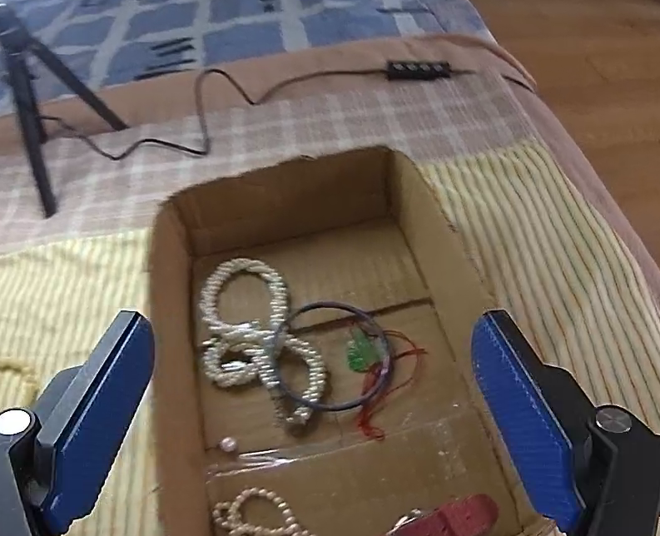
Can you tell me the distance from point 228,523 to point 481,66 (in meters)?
0.494

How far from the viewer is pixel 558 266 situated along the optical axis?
33.3 cm

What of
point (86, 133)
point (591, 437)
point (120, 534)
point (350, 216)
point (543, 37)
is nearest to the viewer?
point (591, 437)

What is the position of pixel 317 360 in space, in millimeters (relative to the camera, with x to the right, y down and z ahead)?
(-7, 55, 303)

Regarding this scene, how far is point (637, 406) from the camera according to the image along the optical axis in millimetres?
266

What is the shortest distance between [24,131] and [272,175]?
0.260m

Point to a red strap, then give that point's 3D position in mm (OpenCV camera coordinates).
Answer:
(428, 532), at (40, 111, 190)

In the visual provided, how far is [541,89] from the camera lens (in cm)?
104.2

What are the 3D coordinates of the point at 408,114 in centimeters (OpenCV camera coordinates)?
(7.5, -14.4, 46.8)

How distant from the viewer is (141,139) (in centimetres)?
47.9

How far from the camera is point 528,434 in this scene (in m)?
0.086

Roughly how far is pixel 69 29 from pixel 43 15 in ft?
0.559

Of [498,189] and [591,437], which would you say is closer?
[591,437]

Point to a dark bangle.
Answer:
(336,357)

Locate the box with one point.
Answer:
(170, 261)

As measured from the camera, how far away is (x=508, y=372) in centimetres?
9.7

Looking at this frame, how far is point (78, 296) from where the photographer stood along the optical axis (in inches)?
14.17

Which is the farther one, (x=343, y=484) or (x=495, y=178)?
(x=495, y=178)

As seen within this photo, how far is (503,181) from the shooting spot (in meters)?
0.388

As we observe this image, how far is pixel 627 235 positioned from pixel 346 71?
1.104ft
